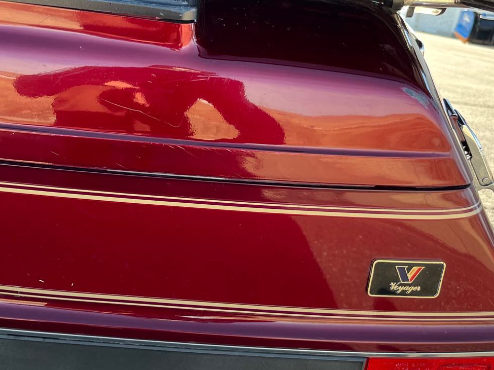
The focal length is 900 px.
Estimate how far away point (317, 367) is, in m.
0.853
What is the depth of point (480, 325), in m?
0.861
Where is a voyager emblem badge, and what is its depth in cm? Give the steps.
Pixel: (405, 279)
Opposite edges: (368, 279), (441, 278)
Size in the image = sqrt((441 - 368)^2 + (279 - 278)^2) = 73 px
Actual size: about 6.8 cm
Distance from the camera = focal length * actual size / size in the image = 900 * 6.8 / 73 = 83.8 cm
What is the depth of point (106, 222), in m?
0.817
